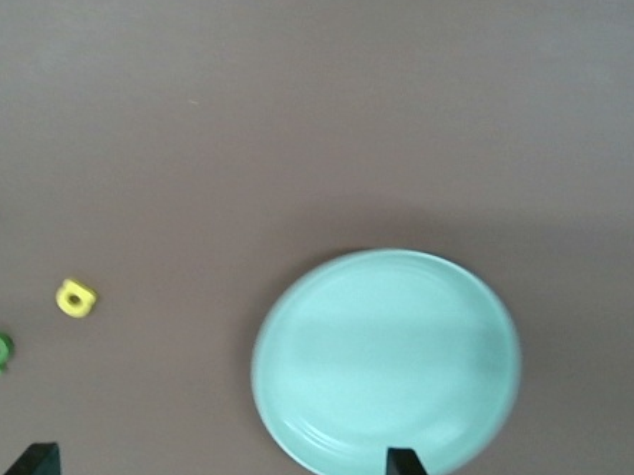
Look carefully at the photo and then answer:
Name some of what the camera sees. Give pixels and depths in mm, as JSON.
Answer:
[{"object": "green plate", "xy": [387, 368], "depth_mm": 441}]

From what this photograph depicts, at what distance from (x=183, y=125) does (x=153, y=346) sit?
0.17 m

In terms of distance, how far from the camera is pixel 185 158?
39.7 centimetres

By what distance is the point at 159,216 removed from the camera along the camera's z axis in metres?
0.40

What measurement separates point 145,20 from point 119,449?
1.111ft

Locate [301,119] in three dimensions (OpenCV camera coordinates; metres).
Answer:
(-0.012, -0.084, 0.398)

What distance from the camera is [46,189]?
393mm

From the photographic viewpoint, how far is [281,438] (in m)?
0.43

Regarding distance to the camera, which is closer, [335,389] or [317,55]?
[317,55]

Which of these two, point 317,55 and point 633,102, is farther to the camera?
point 633,102

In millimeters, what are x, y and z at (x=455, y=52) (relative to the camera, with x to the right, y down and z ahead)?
(95, -128, 397)

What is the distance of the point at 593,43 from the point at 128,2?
0.32m

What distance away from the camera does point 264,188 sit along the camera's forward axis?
1.332 ft

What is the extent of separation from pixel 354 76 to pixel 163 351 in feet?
0.83

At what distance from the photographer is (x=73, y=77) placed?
0.38 m

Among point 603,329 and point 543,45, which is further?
point 603,329

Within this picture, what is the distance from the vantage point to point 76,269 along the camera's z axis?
408 millimetres

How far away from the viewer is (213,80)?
38.6 cm
